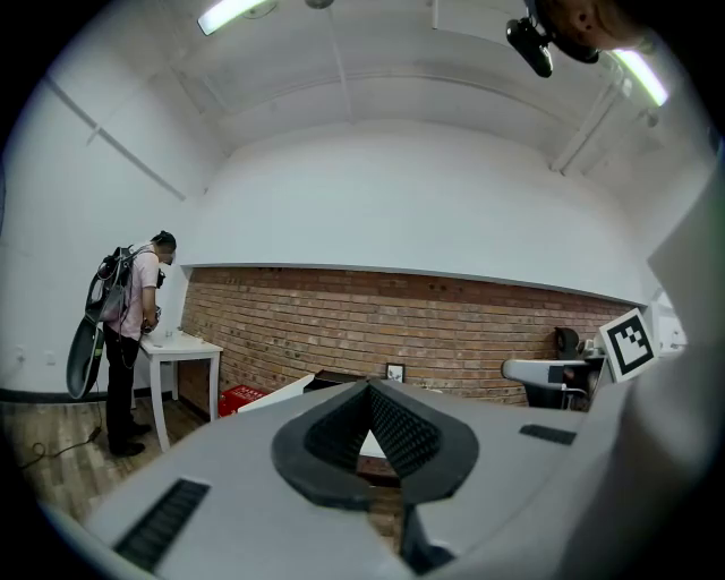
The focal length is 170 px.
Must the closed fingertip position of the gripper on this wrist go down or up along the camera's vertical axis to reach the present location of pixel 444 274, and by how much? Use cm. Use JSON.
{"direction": "up", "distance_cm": 15.1}

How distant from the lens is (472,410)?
0.204ft

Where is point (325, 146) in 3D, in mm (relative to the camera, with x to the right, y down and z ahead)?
(-358, -1333, 1271)

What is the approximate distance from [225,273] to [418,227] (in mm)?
1591

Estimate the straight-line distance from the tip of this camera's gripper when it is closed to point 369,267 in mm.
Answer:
889

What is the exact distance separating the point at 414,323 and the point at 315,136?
6.455 feet

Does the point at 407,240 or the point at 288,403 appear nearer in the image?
the point at 288,403

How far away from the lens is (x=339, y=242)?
1.015 metres

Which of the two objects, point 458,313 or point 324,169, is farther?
point 324,169

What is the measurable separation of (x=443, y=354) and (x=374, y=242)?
2.544 ft

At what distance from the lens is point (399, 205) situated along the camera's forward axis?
1017mm

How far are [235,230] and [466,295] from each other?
5.940 ft

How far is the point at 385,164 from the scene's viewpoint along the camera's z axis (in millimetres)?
1115

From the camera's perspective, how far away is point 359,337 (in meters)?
1.011

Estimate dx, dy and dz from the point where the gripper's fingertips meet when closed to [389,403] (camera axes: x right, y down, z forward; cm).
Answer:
(0.5, 0.8, -2.6)

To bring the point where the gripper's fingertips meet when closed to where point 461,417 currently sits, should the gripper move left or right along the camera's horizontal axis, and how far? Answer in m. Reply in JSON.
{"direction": "right", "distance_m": 0.034}

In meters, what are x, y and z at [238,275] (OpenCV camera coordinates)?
(-1.054, -0.133, 1.236)

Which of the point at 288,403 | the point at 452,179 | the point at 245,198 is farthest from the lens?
the point at 245,198

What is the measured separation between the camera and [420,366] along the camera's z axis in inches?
36.49

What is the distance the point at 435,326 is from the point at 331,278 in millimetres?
728

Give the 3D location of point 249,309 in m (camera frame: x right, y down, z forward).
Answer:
(-0.867, 0.137, 1.147)

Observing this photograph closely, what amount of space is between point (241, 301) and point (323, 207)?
3.114 ft

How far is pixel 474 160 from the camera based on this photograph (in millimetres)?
1025

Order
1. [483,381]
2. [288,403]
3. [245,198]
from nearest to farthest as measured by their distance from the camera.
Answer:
[288,403] → [483,381] → [245,198]

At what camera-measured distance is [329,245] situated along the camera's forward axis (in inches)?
40.21

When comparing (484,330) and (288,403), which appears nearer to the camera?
(288,403)

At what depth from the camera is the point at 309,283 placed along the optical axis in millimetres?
1132
